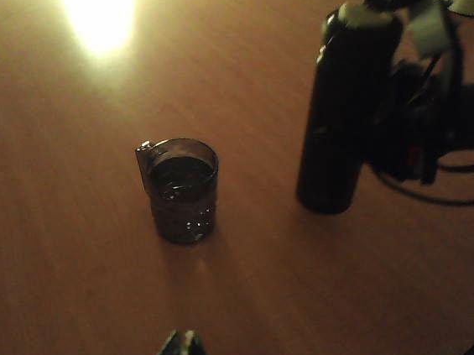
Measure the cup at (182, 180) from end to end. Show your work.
Real size ≈ 12.0 cm
Edge pixels: (172, 139), (197, 240)
Apparent size = √((197 − 172)² + (240 − 139)²) = 104 px
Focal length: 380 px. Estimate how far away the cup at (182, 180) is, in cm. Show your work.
Depth = focal length × real size ÷ apparent size = 380 × 12.0 ÷ 104 = 43.8 cm
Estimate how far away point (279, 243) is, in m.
0.451
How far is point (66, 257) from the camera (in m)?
0.435
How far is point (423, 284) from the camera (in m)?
0.416
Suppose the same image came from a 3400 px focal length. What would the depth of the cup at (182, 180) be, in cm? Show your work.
Depth = focal length × real size ÷ apparent size = 3400 × 12.0 ÷ 104 = 392.3 cm
